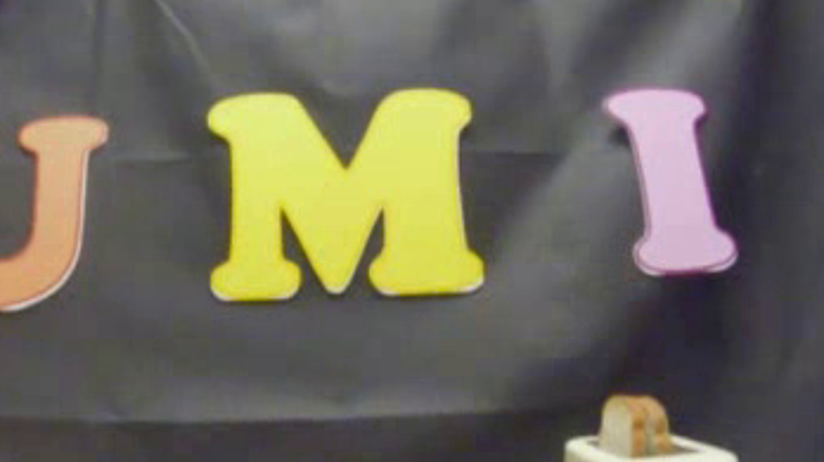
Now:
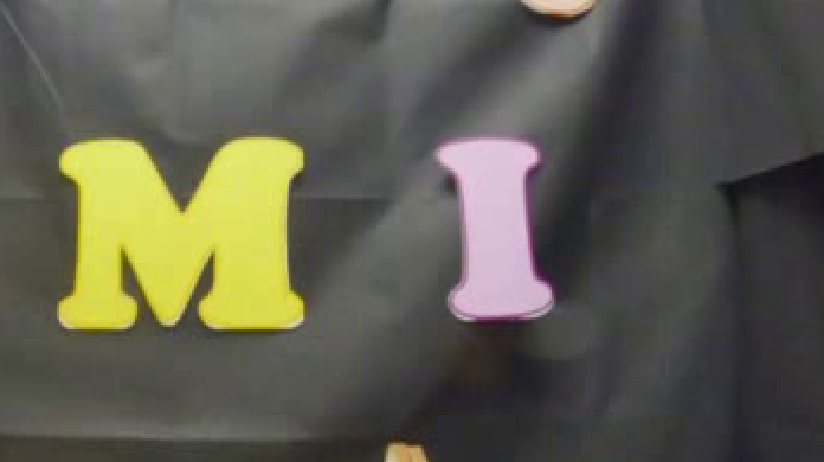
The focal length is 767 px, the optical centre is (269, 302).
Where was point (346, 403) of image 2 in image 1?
[534, 370]
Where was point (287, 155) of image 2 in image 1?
[453, 107]
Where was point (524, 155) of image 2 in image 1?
[690, 104]
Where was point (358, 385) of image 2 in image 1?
[545, 349]
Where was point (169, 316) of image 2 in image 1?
[336, 282]
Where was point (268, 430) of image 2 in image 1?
[451, 402]
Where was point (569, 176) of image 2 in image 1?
[730, 130]
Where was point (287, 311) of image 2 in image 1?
[466, 272]
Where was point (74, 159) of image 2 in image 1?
[223, 117]
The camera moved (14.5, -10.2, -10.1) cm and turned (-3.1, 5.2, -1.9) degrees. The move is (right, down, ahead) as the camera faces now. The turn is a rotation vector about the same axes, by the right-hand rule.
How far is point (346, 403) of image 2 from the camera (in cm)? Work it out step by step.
Match in image 1: (534, 370)
Lens distortion: too large to triangulate
Depth ≈ 105.9 cm
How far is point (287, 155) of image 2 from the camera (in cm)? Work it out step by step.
Match in image 1: (453, 107)
Lens distortion: too large to triangulate
Depth ≈ 109.0 cm
